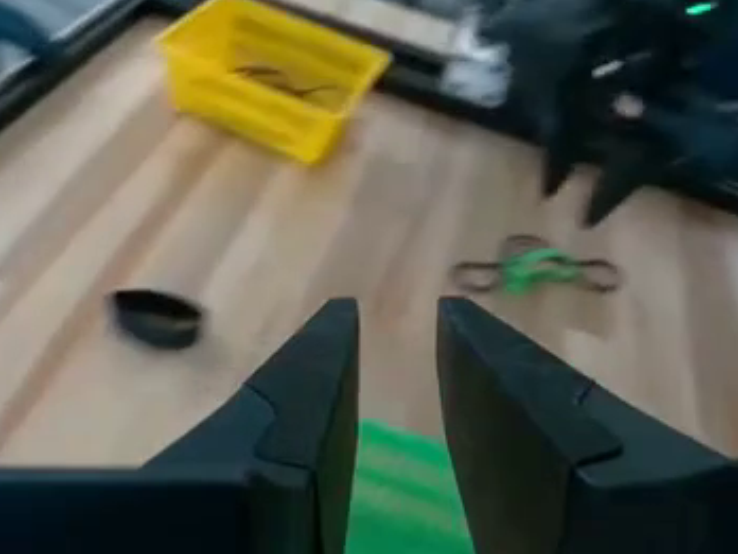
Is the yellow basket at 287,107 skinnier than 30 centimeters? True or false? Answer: true
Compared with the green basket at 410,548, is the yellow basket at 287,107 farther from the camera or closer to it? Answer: farther
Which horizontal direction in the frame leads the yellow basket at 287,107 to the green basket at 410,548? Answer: right
